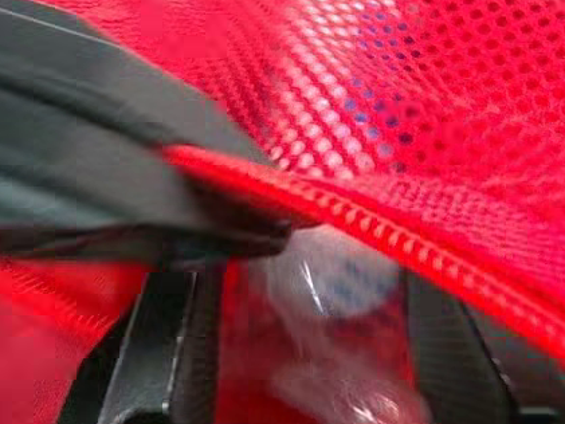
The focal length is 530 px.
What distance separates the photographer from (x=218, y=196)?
6.2 cm

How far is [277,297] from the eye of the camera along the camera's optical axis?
0.300ft

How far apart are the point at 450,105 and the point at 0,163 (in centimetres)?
7.9

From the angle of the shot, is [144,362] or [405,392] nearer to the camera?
[144,362]

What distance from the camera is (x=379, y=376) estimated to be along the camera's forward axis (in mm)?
87

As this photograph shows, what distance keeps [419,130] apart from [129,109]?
0.057 meters

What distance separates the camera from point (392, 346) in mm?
87

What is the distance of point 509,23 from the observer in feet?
0.361

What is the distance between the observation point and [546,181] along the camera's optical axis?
0.303 feet

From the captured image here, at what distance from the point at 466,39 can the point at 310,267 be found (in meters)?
0.059

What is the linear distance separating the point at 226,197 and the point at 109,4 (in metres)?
0.090

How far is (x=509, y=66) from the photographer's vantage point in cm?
10.6

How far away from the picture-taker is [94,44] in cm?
6.2

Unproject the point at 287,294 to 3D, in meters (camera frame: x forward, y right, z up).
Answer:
(0.091, 0.001, -0.014)

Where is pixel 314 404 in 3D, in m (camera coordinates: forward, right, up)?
(0.088, 0.005, -0.033)

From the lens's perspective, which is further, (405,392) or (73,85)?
(405,392)

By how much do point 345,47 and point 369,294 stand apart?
4.9 cm

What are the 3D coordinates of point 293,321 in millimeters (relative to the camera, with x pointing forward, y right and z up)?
(91, 2, -19)

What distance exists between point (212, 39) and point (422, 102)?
0.047 meters

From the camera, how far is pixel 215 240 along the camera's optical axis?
0.063 metres

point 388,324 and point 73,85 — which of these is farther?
point 388,324
